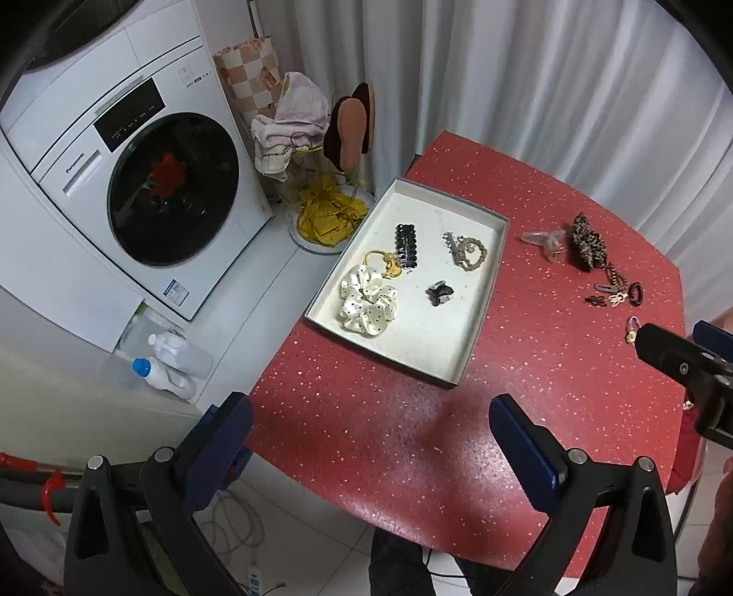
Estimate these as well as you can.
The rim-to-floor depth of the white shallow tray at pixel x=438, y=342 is 23 mm.
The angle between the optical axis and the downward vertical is 27°.
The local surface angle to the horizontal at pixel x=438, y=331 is 1°.
